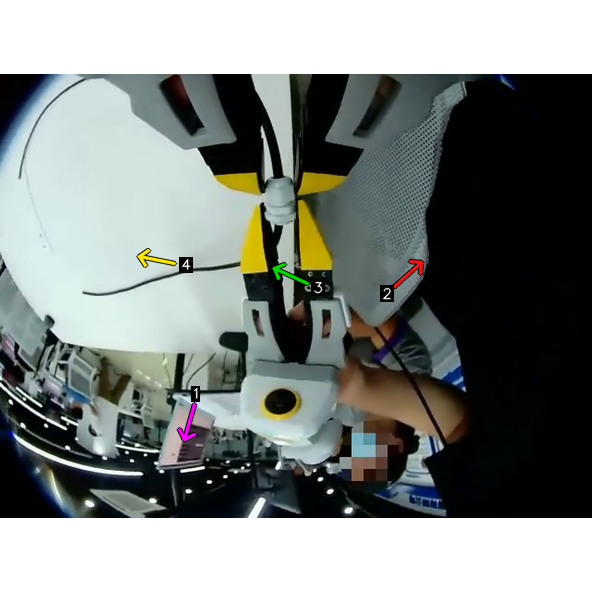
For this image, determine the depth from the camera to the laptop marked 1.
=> 40.7 cm.
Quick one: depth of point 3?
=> 14.3 cm.
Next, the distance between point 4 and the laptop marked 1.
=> 54.4 cm.
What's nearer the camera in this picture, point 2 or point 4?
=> Point 2.
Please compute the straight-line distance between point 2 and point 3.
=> 16.7 cm.
